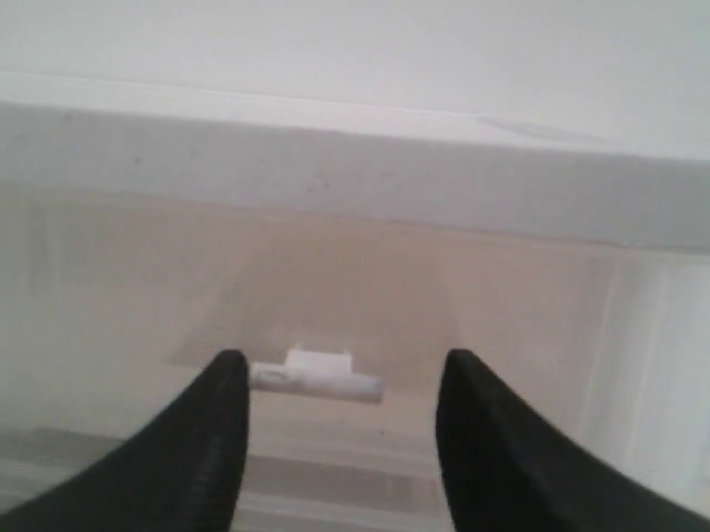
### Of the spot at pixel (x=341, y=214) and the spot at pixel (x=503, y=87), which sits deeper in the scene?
spot at pixel (x=503, y=87)

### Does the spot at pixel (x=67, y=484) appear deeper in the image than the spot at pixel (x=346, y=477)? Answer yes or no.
No

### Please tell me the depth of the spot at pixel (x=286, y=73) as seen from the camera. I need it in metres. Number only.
0.347

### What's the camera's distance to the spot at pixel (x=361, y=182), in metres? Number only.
0.111

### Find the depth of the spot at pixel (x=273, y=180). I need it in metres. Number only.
0.113

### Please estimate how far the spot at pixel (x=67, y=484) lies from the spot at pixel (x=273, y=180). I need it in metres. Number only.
0.065

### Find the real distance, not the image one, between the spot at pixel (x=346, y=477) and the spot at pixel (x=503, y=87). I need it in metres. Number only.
0.265

